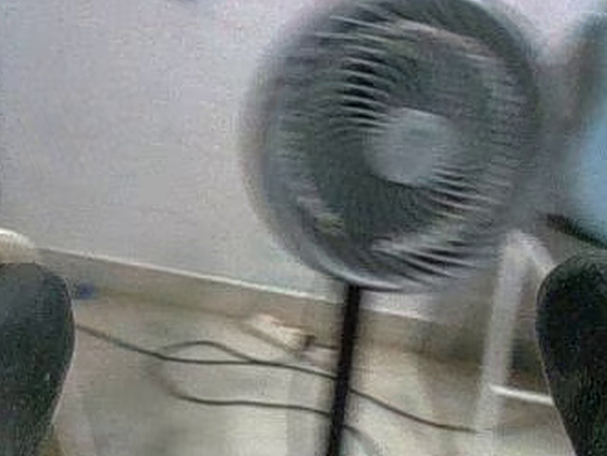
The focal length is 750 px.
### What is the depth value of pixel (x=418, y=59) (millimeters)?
Approximately 604 mm.

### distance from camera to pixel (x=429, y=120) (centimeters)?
Looks like 60.8 cm.

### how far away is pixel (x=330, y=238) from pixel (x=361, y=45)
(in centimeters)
Around 15.7 cm, point to point.

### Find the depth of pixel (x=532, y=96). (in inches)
Looks like 24.4 in.

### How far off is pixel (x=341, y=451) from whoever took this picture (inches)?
About 33.5 in from the camera.

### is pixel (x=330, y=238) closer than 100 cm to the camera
yes

